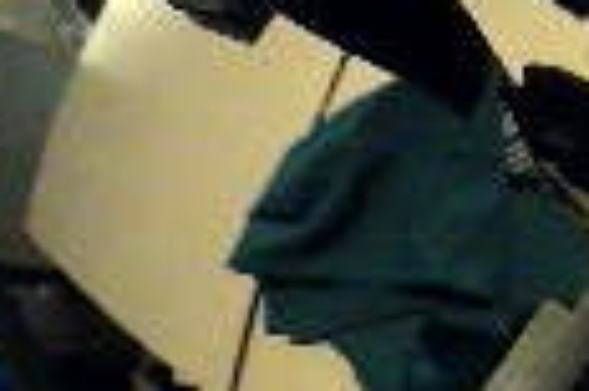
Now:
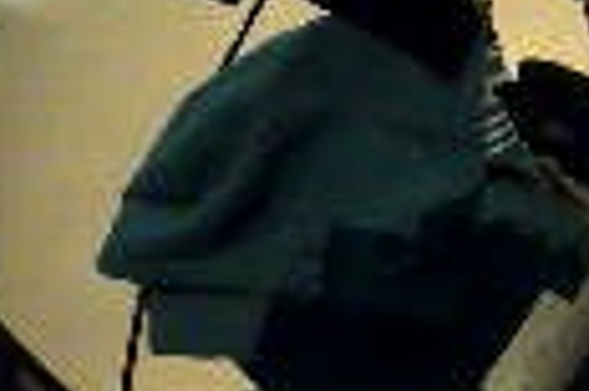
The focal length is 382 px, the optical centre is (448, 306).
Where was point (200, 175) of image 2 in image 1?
[309, 197]
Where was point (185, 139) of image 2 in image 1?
[297, 172]
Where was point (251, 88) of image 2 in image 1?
[343, 135]
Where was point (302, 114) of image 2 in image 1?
[380, 151]
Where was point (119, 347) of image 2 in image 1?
[234, 339]
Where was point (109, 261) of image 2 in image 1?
[238, 260]
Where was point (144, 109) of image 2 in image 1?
[255, 155]
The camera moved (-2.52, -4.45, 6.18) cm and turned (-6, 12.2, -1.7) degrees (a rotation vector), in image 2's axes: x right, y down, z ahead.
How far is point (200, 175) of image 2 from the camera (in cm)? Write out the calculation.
Match in image 1: (309, 197)
Lens distortion: too large to triangulate
Depth ≈ 17.8 cm
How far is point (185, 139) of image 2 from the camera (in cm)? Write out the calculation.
Match in image 1: (297, 172)
Lens distortion: too large to triangulate
Depth ≈ 17.5 cm
